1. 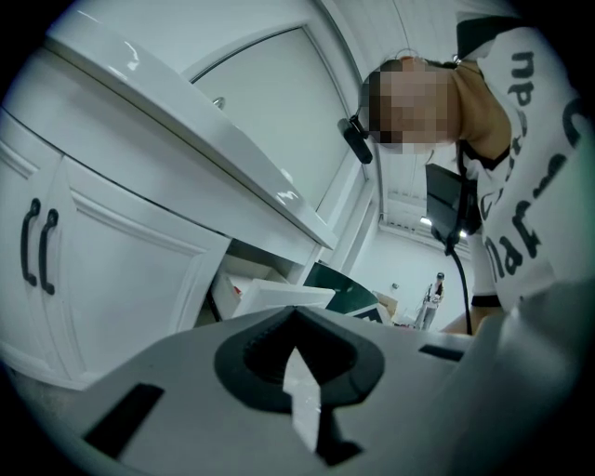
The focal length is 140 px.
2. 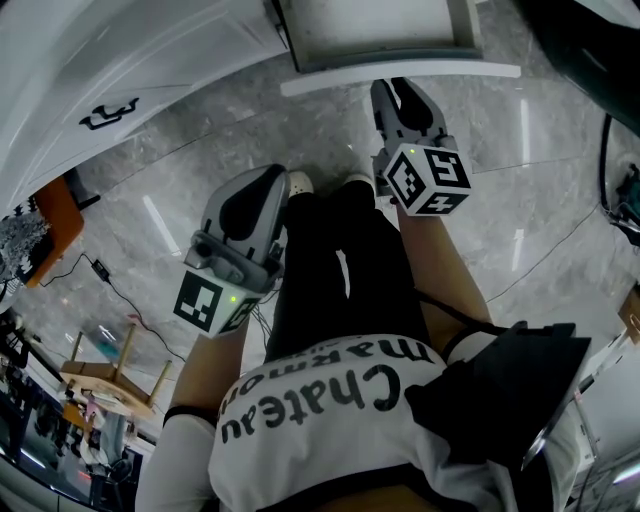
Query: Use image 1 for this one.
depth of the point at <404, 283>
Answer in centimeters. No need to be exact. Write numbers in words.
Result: Three hundred twenty-five centimetres.
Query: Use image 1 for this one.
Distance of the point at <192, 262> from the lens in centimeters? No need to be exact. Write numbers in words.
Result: Twenty centimetres.
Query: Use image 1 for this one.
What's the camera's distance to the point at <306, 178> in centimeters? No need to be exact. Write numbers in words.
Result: One hundred twenty-nine centimetres.
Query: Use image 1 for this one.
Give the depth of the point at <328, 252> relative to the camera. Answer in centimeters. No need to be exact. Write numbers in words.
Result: Two hundred eighteen centimetres.
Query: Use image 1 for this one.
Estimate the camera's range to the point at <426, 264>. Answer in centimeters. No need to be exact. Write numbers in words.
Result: Three hundred seven centimetres.
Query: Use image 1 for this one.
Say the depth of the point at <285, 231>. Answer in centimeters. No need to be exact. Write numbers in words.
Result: Thirty-five centimetres.
